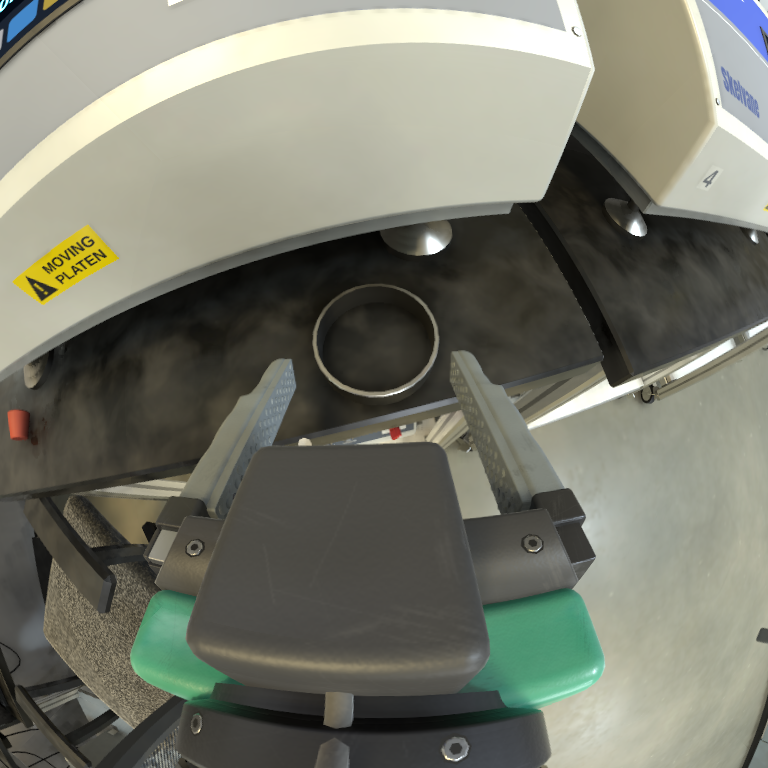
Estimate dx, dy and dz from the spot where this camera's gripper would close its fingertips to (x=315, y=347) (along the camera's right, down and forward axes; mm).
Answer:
(-35, -15, 29)

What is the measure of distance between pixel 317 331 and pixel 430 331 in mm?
72

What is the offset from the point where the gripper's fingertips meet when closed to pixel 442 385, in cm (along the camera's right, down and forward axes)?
(4.4, 0.9, 4.0)

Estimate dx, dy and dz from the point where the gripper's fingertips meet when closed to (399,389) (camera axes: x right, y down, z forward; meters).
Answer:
(0.015, 0.011, 0.019)

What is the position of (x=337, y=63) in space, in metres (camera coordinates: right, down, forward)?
(-0.016, -0.110, 0.074)

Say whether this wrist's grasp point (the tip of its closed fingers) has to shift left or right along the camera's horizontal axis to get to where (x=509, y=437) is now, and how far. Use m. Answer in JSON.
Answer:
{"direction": "right", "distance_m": 0.046}

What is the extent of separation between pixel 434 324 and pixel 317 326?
0.073m

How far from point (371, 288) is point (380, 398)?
0.247 ft

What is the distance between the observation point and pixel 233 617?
25mm

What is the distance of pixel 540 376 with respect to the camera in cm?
21.1

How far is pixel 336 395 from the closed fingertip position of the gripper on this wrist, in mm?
49

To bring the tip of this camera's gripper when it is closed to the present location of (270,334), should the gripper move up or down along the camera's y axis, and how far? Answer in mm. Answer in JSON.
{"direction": "up", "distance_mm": 28}

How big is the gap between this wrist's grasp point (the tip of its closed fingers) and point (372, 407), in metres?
0.043

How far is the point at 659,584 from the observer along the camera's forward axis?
0.746 metres

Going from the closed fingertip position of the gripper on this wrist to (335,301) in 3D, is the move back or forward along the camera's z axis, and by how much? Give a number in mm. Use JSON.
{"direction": "forward", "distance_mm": 40}

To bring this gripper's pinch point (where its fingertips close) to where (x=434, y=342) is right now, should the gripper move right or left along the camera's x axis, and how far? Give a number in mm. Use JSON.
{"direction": "right", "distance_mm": 37}

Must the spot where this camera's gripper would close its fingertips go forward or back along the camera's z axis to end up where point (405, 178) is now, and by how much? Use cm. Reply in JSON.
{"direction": "back", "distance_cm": 3.4}

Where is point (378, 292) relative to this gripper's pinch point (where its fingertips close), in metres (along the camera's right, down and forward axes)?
(0.003, -0.054, 0.049)

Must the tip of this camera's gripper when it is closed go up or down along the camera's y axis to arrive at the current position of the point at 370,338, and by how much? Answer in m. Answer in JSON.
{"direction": "up", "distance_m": 0.023}

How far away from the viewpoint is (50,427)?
20.2cm
